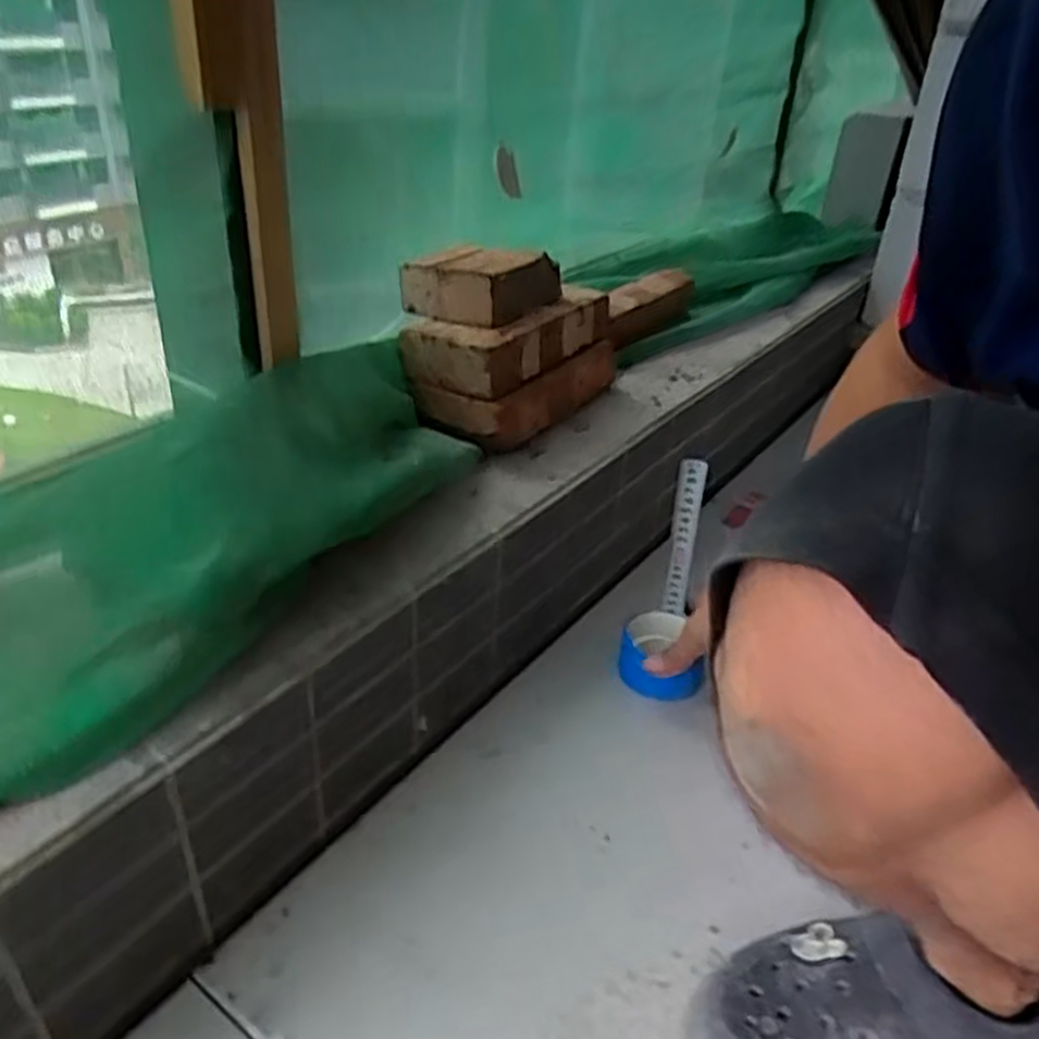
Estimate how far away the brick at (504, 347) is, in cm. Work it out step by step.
Opposite edges: (403, 365), (607, 326)
True size ≈ 20.1 cm
Size in the image = √((607 - 403)² + (365 - 326)²) = 208 px
Focal length ≈ 850 px
Distance = focal length × true size / size in the image = 850 × 20.1 / 208 = 82.1 cm
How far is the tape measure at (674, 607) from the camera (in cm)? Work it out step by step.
Opposite edges: (683, 460), (678, 701)
True size ≈ 21.1 cm
Size in the image = √((683 - 678)² + (701 - 460)²) = 241 px
Distance = focal length × true size / size in the image = 850 × 21.1 / 241 = 74.4 cm
